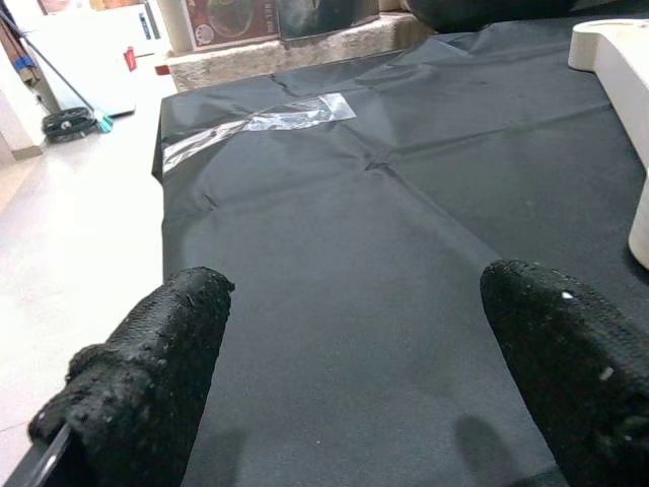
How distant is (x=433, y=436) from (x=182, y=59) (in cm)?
90.5

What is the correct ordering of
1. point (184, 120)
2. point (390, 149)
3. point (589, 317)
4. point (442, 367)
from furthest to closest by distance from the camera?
point (184, 120) → point (390, 149) → point (442, 367) → point (589, 317)

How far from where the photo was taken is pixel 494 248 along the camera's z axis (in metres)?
0.189

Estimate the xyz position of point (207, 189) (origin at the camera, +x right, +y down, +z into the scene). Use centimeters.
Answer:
(-8.1, -3.7, 27.6)

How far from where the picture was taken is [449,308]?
0.163 m

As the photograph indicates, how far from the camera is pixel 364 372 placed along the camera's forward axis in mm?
145

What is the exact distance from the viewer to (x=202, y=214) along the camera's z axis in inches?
9.75

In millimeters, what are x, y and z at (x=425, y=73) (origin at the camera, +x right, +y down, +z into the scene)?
(102, -182, 440)

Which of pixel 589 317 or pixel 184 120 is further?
pixel 184 120

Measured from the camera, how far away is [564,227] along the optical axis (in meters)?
0.194

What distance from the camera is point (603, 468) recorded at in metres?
0.062

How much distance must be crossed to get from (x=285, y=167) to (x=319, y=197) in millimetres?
54

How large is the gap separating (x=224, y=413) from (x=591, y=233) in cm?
17.3

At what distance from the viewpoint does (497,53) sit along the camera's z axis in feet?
1.546

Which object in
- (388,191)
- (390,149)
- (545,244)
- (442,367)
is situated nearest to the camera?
(442,367)

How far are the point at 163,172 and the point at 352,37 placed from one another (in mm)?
743

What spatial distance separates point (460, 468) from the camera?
0.374 feet

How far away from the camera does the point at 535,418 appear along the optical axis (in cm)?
8.0

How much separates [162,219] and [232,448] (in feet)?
0.556

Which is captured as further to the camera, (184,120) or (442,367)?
(184,120)

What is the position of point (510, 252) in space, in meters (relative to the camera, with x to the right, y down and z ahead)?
(0.081, 0.003, 0.185)

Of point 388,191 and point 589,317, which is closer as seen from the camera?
point 589,317

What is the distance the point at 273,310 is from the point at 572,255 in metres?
0.130
